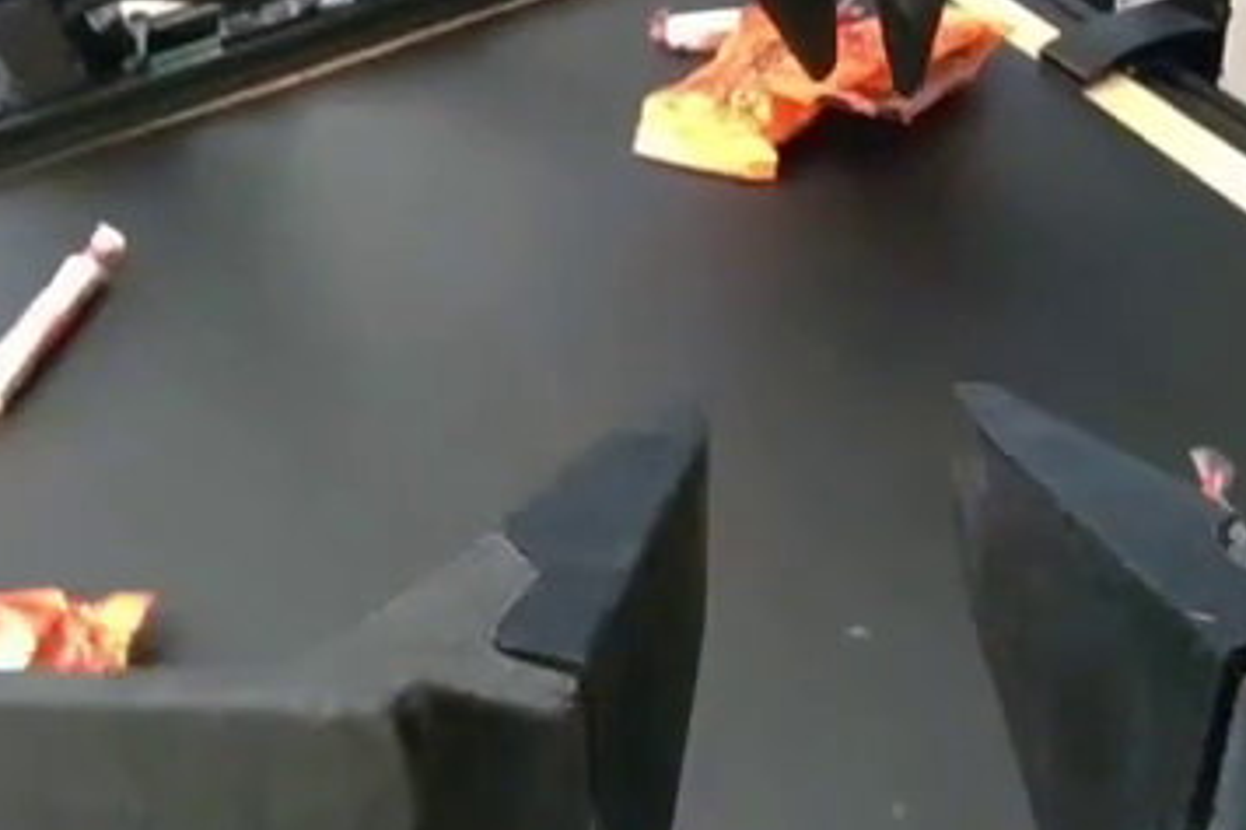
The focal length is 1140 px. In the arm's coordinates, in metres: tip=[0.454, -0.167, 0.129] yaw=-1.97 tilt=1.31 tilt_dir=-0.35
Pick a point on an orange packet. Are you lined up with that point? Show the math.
Orange packet: pixel (50, 632)
Spot straight below the gripper: below the picture
Gap right in the picture ≈ -0.184 m
Gap up in the picture ≈ 0.079 m
Picture right, in the arm's axes = (cos(yaw), sin(yaw)) = (cos(-1.97), sin(-1.97)) = (-0.389, -0.921)
Picture up, in the arm's axes = (-sin(yaw), cos(yaw)) = (0.921, -0.389)
Move = gap right × picture right + gap up × picture up = -0.184 × (-0.389, -0.921) + 0.079 × (0.921, -0.389) = (0.144, 0.139) m
New position = tip + move = (0.454, -0.167) + (0.144, 0.139) = (0.598, -0.028) m
Length of the move = √(0.144² + 0.139²) = 0.200 m
Lined up (within 0.02 m)? 0.200 ≥ 0.02, so no
